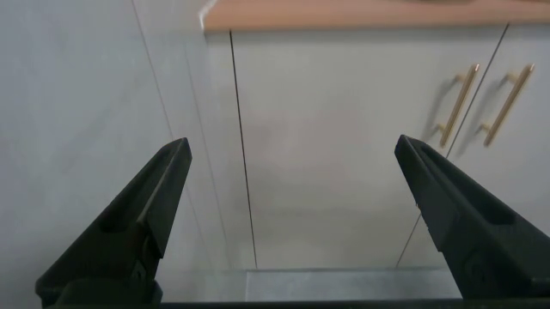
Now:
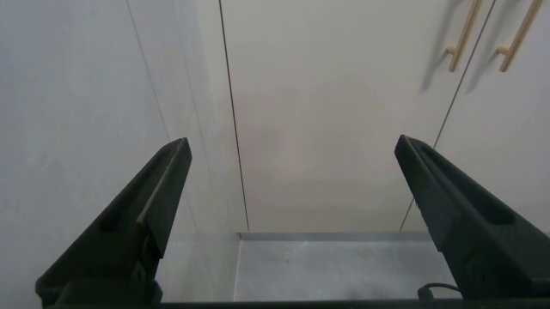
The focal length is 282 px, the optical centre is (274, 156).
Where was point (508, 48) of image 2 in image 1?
[491, 125]
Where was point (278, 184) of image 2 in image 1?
[284, 231]
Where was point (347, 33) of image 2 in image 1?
[349, 116]
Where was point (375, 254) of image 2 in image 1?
[374, 283]
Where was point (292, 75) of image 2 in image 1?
[300, 149]
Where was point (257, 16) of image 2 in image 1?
[269, 106]
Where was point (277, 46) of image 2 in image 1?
[286, 128]
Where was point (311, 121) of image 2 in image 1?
[316, 183]
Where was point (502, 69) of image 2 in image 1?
[485, 144]
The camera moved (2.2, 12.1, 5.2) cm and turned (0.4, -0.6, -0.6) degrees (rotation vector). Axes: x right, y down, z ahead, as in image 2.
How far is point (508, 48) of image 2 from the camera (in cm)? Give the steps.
In image 1: (491, 125)
Lens distortion: small
With the camera's turn undone = (491, 125) rotated by (-0.4, 0.6, 0.6) degrees = (496, 129)
Parallax in y = 129 - 48 = 81 px
Pixels from centre = 129 - 156 = -27 px
Depth = (focal length * move down - pixels from centre * move ahead) / parallax = (282 * 12.1 - (-27) * 5.2) / 81 = (3412.2 - (-140.4)) / 81 = 3552.6 / 81 = 43.9 cm
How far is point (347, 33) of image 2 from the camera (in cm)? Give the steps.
In image 1: (349, 116)
Lens distortion: small
With the camera's turn undone = (349, 116) rotated by (-0.4, 0.6, 0.6) degrees = (353, 119)
Parallax in y = 119 - 33 = 86 px
Pixels from centre = 119 - 156 = -37 px
Depth = (focal length * move down - pixels from centre * move ahead) / parallax = (282 * 12.1 - (-37) * 5.2) / 86 = (3412.2 - (-192.4)) / 86 = 3604.6 / 86 = 41.9 cm
